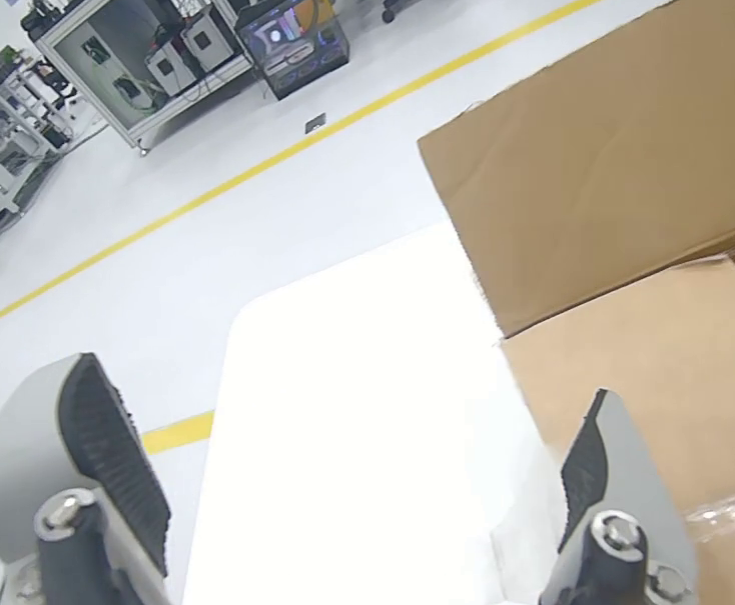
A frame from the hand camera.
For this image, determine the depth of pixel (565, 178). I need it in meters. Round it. Estimated at 0.3 meters.
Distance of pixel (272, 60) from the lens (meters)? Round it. Depth: 2.7 meters.
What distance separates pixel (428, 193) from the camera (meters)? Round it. Pixel (428, 193) sits about 1.7 meters away.
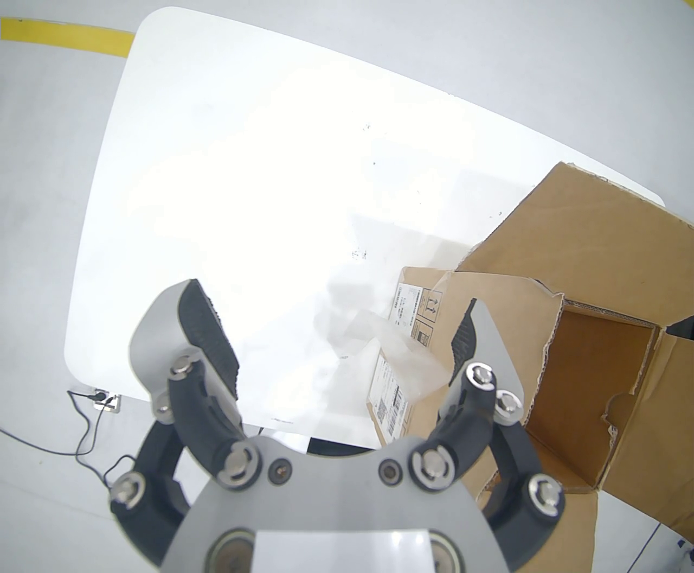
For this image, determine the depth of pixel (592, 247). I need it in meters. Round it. Estimated at 0.2 meters.
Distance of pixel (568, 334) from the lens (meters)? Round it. Depth: 0.4 meters.
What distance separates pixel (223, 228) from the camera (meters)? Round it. Pixel (223, 228) sits about 0.4 meters away.
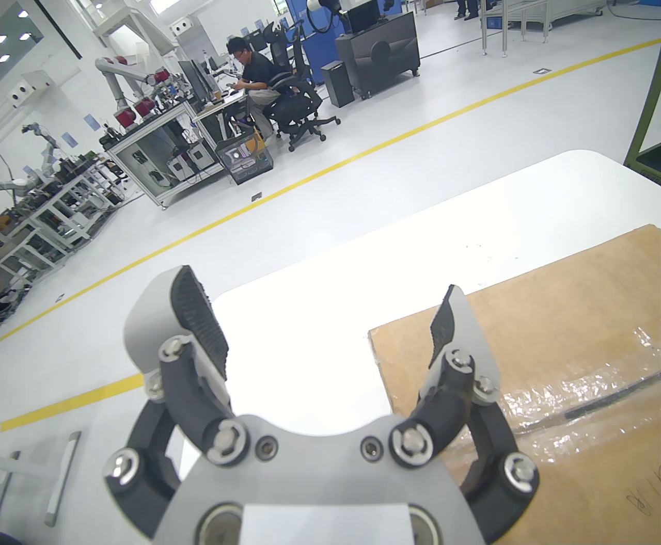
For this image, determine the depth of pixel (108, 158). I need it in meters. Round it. Estimated at 4.4 meters.
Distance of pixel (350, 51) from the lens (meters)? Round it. Depth: 2.8 meters.
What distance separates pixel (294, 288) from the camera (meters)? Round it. Pixel (294, 288) sits about 0.6 meters away.
